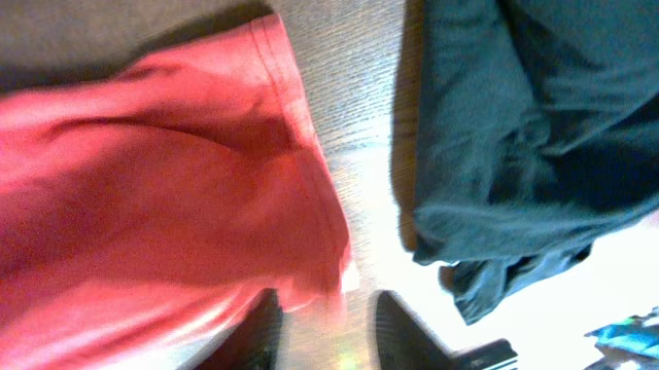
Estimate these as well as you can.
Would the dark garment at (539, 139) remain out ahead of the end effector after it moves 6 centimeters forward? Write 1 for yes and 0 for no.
1
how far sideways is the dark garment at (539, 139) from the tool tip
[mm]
I need to move sideways to line up with the dark garment at (539, 139), and the move is 129 millimeters right.
